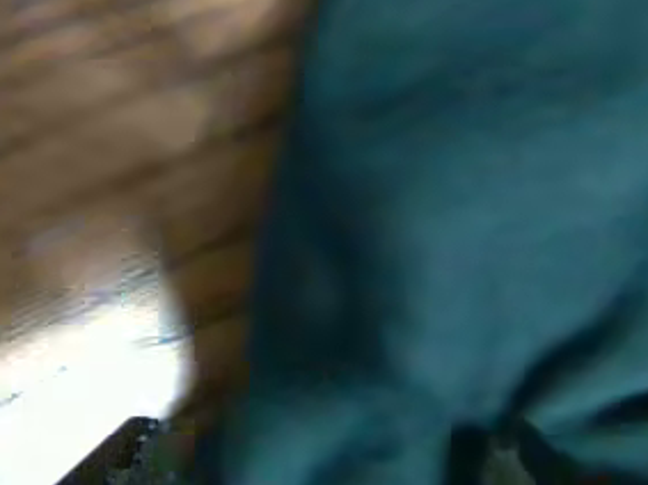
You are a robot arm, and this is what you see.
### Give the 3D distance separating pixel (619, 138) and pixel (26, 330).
4.5 inches.

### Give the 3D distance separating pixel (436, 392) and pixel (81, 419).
2.5 inches.

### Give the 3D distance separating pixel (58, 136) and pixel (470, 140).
2.8 inches.

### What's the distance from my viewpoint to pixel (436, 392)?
5.6 inches.

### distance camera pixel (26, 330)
4.5 inches.

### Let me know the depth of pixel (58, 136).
4.4 inches.

